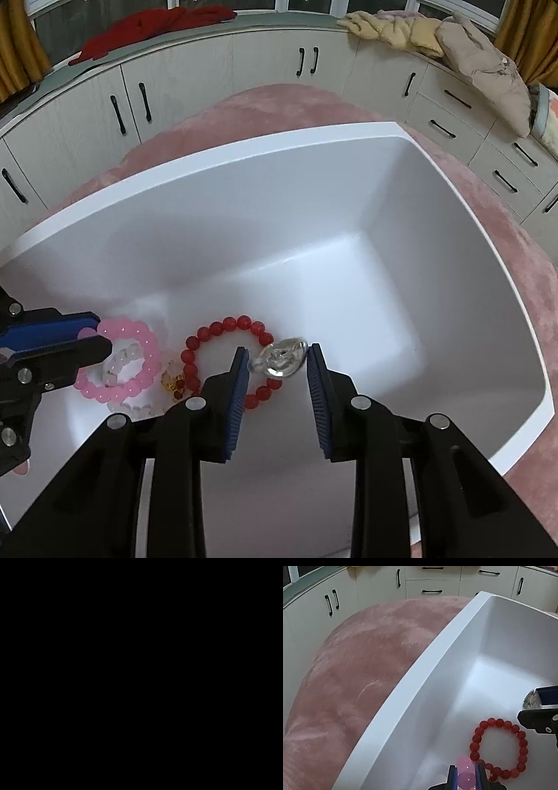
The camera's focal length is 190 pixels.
The spot at [411, 734] is at a depth of 13 centimetres.
The distance from the camera to the spot at [539, 708] is 15 centimetres.
The range from the camera to the spot at [318, 774] is 17 centimetres.
